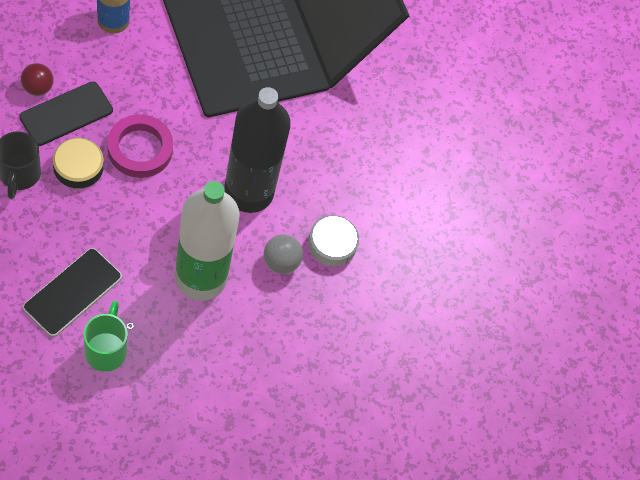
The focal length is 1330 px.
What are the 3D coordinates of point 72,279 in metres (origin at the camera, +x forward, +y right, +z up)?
(2.181, -0.407, -0.065)

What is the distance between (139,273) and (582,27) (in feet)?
3.283

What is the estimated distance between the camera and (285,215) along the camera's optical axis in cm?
229.8

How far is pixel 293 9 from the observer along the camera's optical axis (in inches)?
97.44

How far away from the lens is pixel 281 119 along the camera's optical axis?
6.806 feet

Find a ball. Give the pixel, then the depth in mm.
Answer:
[37,79], 2285 mm

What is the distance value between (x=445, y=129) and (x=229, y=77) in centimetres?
40.4

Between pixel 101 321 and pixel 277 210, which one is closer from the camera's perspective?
pixel 101 321

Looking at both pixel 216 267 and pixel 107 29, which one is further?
pixel 107 29

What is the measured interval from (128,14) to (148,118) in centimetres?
21.3

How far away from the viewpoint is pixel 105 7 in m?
2.343

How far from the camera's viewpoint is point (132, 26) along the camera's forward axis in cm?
242.2

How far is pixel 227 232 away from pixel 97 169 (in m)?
0.356

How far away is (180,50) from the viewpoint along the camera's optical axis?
2.414 m

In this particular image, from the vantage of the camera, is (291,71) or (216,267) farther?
(291,71)

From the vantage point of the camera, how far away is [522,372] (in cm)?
223.2

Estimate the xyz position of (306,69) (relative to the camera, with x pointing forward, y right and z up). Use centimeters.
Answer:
(242.0, -2.5, 31.1)

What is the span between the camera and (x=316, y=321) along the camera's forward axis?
2.219 m
